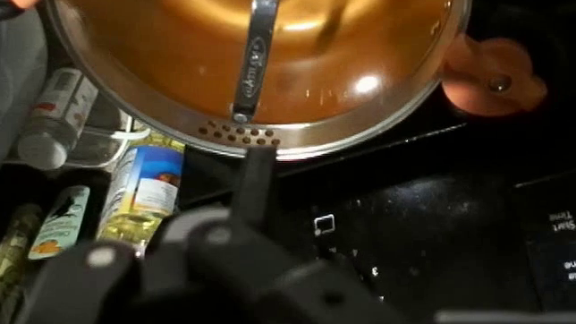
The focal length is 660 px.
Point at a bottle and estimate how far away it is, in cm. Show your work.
Position in the image: (49, 136)
Opposite edges: (33, 107), (82, 131)
Size in pixels = sqrt((82 - 33)^2 + (131 - 107)^2) = 55 px
Actual size ≈ 4.4 cm
Distance from the camera = focal length * actual size / size in pixels = 660 * 4.4 / 55 = 52.8 cm
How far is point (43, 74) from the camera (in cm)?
57.5
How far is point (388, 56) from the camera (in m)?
0.40
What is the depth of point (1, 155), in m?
0.52
